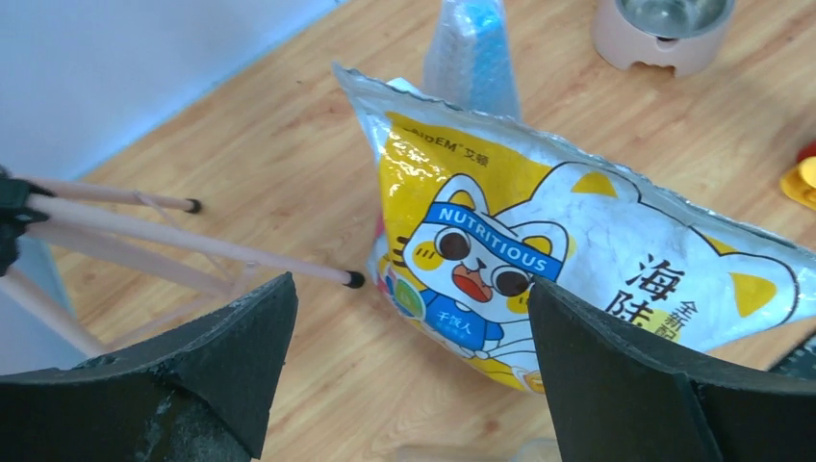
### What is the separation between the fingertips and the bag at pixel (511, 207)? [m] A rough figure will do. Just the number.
0.12

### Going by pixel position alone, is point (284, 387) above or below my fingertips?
below

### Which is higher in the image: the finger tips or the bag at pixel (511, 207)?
the bag at pixel (511, 207)

